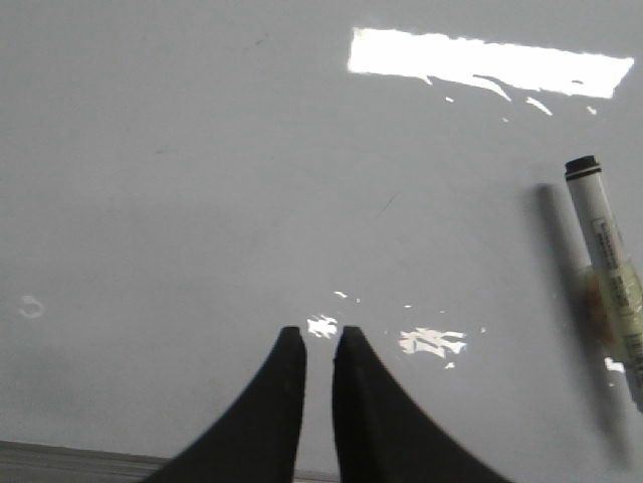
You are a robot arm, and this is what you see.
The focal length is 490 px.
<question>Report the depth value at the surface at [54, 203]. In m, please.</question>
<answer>0.226 m</answer>
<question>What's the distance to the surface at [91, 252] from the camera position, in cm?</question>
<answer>22.5 cm</answer>
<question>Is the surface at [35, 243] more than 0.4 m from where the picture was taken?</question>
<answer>No</answer>
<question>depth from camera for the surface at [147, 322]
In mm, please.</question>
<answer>224 mm</answer>
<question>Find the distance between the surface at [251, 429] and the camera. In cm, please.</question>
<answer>7.5 cm</answer>
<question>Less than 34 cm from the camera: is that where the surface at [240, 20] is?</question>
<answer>Yes</answer>
